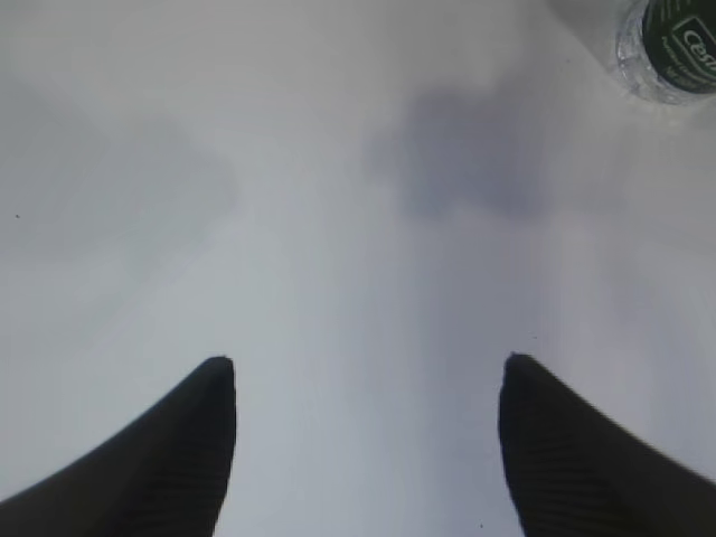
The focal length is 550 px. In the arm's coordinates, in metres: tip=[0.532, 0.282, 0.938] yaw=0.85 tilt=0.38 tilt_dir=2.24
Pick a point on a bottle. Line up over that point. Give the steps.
Bottle: pixel (667, 36)
Where the gripper would land: (340, 313)
Error right in the image ≈ 0.142 m
Error up in the image ≈ 0.129 m
Image right, in the arm's axes = (cos(yaw), sin(yaw)) = (cos(0.85), sin(0.85)) = (0.660, 0.751)
Image up, in the arm's axes = (-sin(yaw), cos(yaw)) = (-0.751, 0.660)
Move = error right · image right + error up · image up = 0.142 · (0.660, 0.751) + 0.129 · (-0.751, 0.660) = (-0.003, 0.192) m
Goal = tip + move = (0.532, 0.282) + (-0.003, 0.192) = (0.529, 0.474) m
Length of the move = √((-0.003)² + 0.192²) = 0.192 m
Lined up to begin with (within 0.02 m)? 0.192 ≥ 0.02, so no
